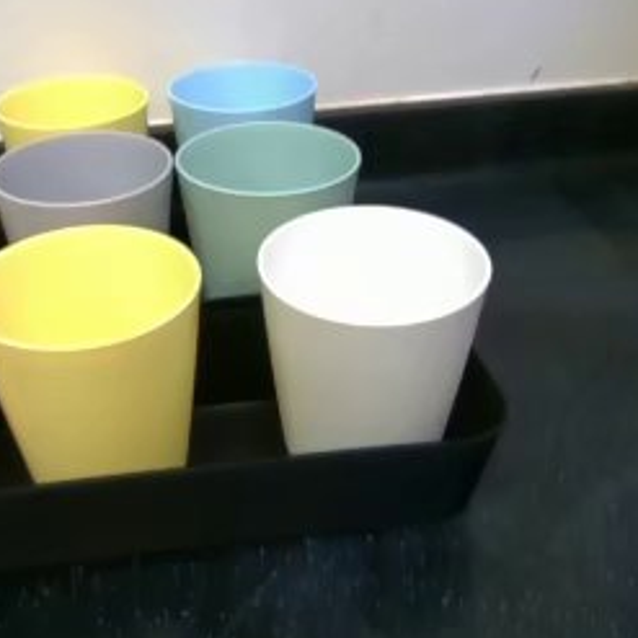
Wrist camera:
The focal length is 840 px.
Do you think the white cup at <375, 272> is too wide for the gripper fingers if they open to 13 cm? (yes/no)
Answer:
no
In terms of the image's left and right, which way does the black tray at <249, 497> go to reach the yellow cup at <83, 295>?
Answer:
left
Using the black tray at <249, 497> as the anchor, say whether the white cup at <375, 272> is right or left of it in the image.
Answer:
right
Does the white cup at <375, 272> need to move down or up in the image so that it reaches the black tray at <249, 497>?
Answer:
down
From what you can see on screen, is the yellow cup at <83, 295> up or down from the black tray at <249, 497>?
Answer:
up
